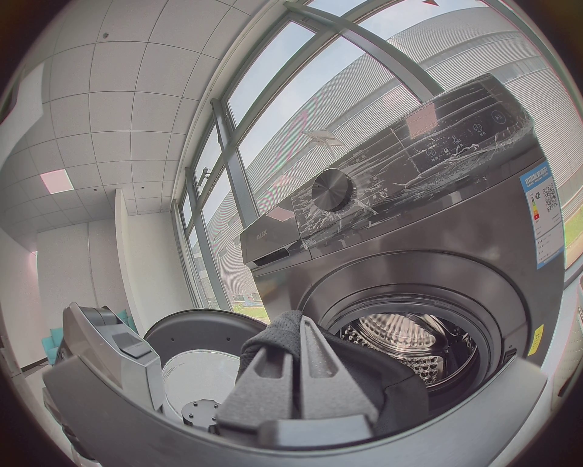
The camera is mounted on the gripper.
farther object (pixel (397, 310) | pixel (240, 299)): pixel (240, 299)
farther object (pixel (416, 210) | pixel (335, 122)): pixel (335, 122)
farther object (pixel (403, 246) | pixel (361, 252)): pixel (361, 252)
